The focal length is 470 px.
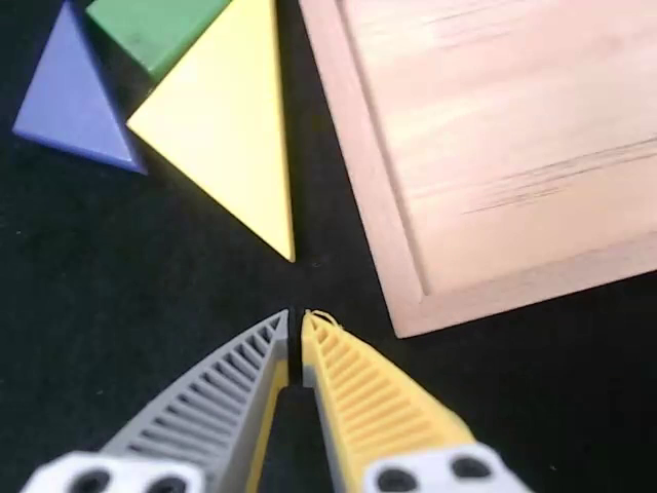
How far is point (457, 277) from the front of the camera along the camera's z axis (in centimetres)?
13.2

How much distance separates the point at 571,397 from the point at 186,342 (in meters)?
0.111

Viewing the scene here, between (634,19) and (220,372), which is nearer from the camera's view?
(220,372)

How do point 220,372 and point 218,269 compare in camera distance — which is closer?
point 220,372

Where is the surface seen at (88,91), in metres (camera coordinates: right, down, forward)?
(-0.072, -0.047, 0.147)

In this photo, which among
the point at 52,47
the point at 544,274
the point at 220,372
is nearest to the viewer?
the point at 220,372

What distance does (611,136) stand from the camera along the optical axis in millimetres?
134

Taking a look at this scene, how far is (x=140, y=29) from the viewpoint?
146 millimetres

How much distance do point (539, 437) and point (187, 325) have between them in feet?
0.345

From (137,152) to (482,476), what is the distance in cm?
12.7

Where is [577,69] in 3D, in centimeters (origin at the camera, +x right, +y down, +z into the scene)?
(7.6, -5.0, 13.8)

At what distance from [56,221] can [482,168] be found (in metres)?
0.134

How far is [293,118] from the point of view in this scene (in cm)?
14.7

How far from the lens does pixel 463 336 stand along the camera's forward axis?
133 millimetres

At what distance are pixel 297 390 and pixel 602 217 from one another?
9.9 centimetres

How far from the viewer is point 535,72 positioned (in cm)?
13.9

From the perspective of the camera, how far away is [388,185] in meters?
0.137

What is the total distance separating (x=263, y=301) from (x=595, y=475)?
0.103m

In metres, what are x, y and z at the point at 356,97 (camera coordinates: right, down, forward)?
(0.012, -0.044, 0.142)

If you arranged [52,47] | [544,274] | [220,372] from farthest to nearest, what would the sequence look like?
[52,47] → [544,274] → [220,372]

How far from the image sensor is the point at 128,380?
0.469 ft

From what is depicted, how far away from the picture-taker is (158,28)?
146 mm

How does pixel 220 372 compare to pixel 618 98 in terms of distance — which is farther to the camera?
pixel 618 98
